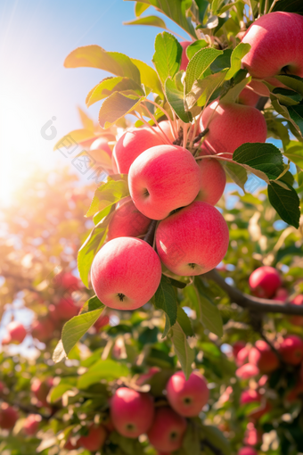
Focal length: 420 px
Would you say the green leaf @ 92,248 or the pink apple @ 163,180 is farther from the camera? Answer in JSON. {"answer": "green leaf"}
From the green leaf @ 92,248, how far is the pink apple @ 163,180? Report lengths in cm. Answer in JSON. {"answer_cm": 12.7}
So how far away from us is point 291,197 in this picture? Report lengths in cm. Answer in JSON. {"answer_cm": 41.4}
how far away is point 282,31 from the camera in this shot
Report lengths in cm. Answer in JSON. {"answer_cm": 39.8}
